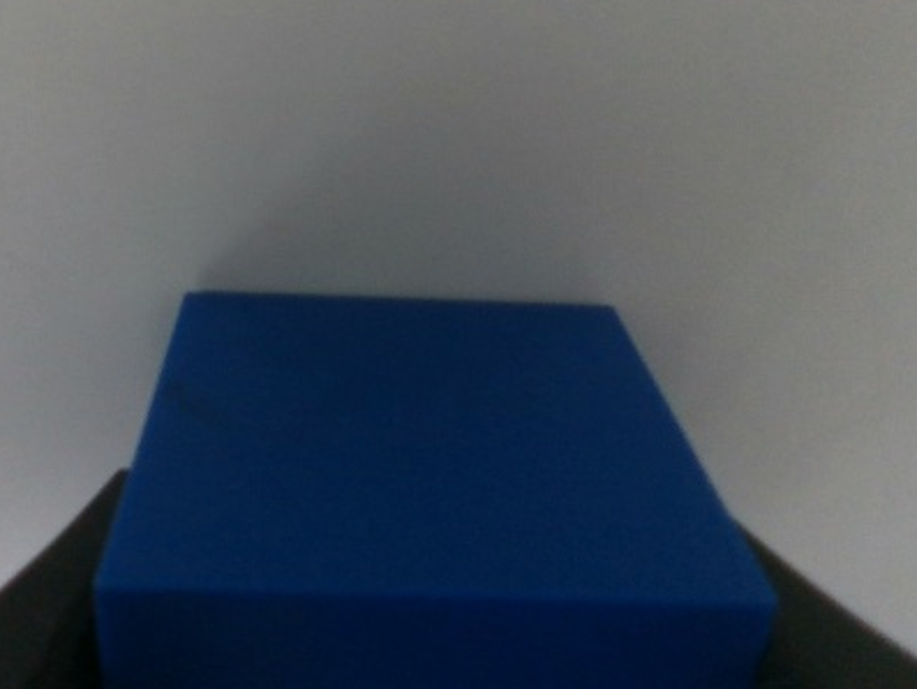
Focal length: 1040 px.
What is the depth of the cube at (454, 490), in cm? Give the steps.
Real size ≈ 5.8 cm
Endpoints: (123, 490), (714, 490)
Size in pixels = 714 - 123 = 591 px
Depth = focal length * real size / size in pixels = 1040 * 5.8 / 591 = 10.2 cm
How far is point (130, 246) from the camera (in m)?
0.149
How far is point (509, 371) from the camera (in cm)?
12.6
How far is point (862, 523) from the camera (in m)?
0.169
